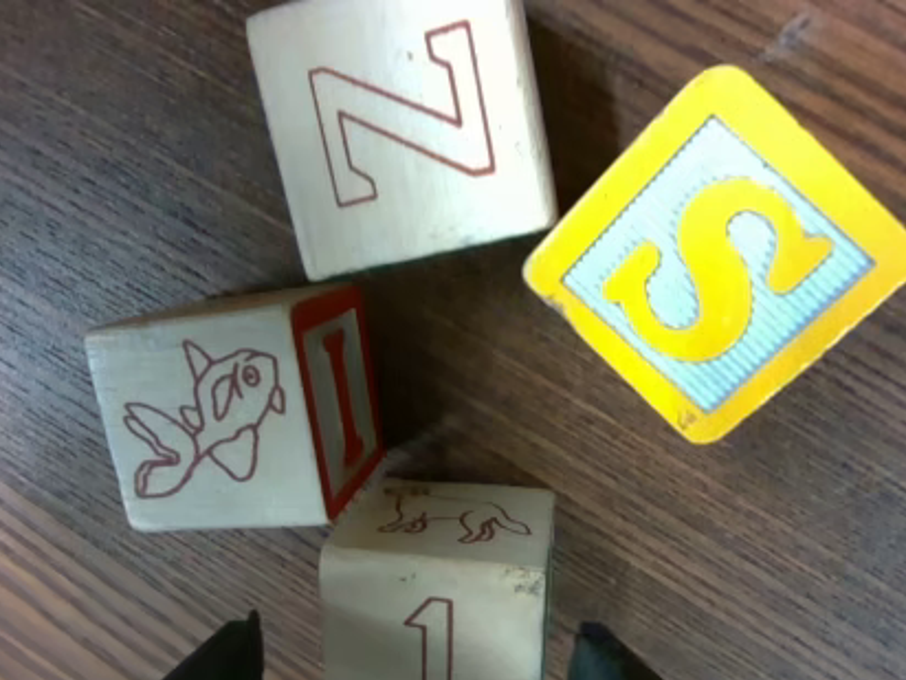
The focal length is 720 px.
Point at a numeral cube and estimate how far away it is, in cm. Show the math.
Position in the image: (434, 564)
Edge pixels: (324, 612), (543, 625)
Apparent span = √((543 - 324)² + (625 - 612)²) = 219 px
Physical span ≈ 2.9 cm
Distance from the camera = focal length × physical span / apparent span = 720 × 2.9 / 219 = 9.5 cm
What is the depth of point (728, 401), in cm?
7.7
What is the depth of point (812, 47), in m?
0.09
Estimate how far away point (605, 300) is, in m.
0.08
